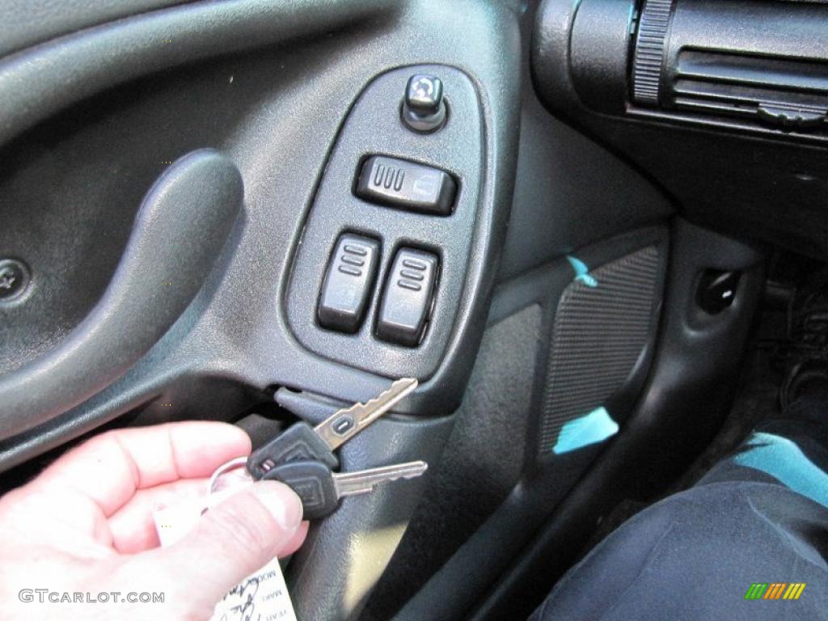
Determine whether the metal key blade near (x=362, y=414) or the car key near (x=326, y=433) is larger by longest dimension. car key
Tell me the distance between the car key near (x=326, y=433) and the metal key blade near (x=362, y=414). Measure in millimeters. Leave out the unit. 15
Is the metal key blade near (x=362, y=414) small enough across to fit a 20 millimeters opening? True or false? true
